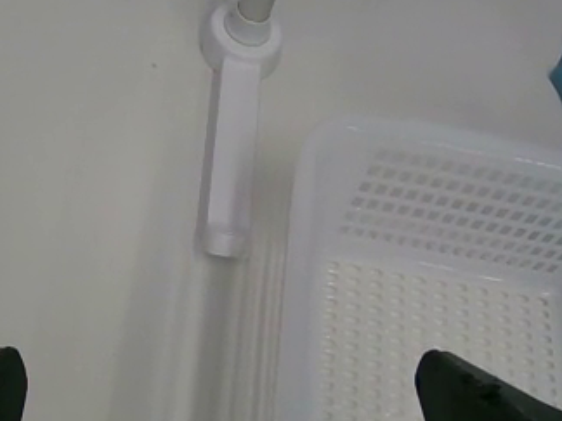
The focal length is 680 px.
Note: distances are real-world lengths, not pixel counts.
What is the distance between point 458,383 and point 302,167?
0.26 meters

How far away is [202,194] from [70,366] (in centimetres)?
14.7

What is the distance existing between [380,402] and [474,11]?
0.37 m

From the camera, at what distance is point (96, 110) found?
1.575ft

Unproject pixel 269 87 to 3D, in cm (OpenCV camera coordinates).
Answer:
(-1.0, -9.3, 52.9)

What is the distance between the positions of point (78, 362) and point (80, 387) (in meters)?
0.01

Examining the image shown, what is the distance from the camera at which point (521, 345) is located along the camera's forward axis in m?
0.47

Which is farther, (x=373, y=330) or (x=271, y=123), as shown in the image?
(x=271, y=123)

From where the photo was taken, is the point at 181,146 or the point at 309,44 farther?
the point at 309,44

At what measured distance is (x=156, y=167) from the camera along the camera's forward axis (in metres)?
0.47

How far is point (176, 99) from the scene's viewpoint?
0.50 meters

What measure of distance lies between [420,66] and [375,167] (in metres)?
0.20

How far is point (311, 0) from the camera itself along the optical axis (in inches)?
22.98

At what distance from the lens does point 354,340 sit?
0.44 meters

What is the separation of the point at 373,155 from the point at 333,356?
0.425 feet

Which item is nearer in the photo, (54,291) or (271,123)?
(54,291)

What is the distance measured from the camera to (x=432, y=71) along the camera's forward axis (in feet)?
1.90

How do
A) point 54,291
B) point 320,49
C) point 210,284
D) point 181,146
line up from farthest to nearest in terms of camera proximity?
point 320,49
point 181,146
point 210,284
point 54,291

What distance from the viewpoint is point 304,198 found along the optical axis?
367mm

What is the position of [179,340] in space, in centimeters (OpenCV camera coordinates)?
(-6.4, 8.2, 41.5)

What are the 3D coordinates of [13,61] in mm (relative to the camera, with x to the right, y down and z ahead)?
(-192, -106, 483)

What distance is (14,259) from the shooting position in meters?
0.41

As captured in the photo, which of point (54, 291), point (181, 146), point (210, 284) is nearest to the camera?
point (54, 291)
